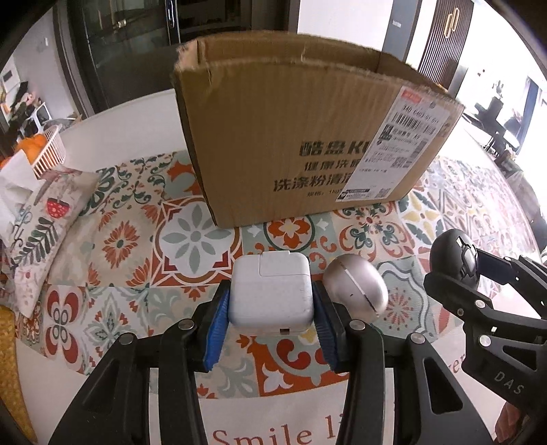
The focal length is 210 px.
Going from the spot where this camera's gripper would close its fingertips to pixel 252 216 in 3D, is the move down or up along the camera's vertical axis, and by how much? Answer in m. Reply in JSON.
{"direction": "up", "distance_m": 0.049}

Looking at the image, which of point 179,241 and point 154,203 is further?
point 154,203

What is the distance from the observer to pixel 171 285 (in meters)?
0.170

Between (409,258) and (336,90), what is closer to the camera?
(336,90)

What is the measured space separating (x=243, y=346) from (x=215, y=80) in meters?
0.177

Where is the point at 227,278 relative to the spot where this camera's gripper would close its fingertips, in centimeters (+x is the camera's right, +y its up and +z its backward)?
(-3.8, -0.5, -4.7)

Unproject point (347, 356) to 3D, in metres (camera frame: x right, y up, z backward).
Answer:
(0.028, -0.045, -0.063)

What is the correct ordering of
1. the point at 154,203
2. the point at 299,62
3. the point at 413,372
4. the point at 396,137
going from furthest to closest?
the point at 154,203 → the point at 396,137 → the point at 299,62 → the point at 413,372

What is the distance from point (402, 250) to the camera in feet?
0.647

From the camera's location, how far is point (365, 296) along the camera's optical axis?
145 mm

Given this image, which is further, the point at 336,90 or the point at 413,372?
the point at 336,90

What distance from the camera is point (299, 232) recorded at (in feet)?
0.664

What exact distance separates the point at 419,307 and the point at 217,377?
200mm

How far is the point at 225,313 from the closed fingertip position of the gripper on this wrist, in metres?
0.041

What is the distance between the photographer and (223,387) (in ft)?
0.428

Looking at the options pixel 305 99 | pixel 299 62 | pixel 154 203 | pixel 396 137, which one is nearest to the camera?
pixel 299 62

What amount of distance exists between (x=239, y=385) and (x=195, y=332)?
100 mm

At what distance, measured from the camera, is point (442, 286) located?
3.81 inches

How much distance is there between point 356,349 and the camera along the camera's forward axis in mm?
64

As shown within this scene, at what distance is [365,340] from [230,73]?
125mm

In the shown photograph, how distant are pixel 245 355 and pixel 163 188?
202 millimetres

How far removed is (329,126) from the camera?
0.378 ft

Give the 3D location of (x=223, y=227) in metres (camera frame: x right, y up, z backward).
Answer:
(-0.046, 0.005, -0.196)

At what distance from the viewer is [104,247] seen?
18.3 centimetres

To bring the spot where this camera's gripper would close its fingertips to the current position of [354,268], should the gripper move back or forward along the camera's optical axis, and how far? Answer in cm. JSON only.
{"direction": "forward", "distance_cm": 2.5}

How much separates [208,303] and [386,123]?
15.8cm

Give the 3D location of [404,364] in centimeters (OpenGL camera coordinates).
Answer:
(5.0, -4.9, -5.6)
